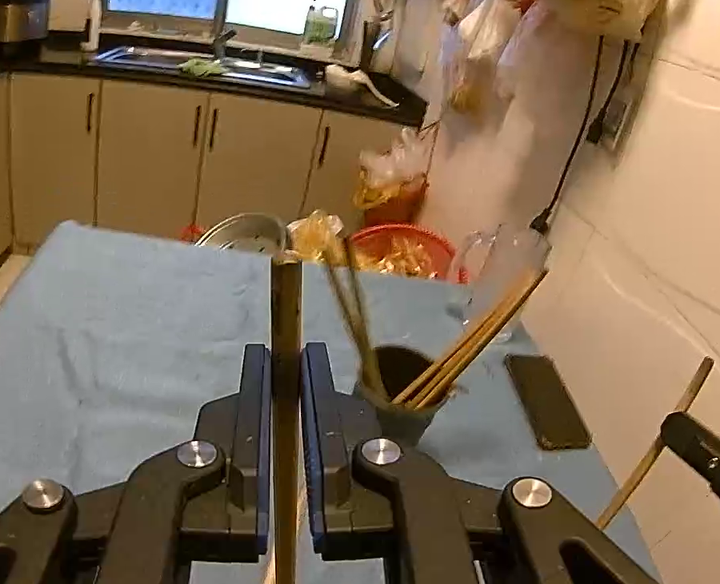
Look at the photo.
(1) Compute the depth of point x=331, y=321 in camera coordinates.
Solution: ~0.603 m.
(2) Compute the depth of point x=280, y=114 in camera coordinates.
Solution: ~1.448 m.
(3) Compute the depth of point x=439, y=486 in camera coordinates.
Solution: ~0.078 m.
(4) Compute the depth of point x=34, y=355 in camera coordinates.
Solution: ~0.400 m.
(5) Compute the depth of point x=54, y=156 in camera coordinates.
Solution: ~1.376 m.
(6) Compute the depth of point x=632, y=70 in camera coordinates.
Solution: ~0.636 m.
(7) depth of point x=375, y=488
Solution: ~0.082 m.
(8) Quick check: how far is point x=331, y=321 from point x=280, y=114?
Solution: ~1.050 m.
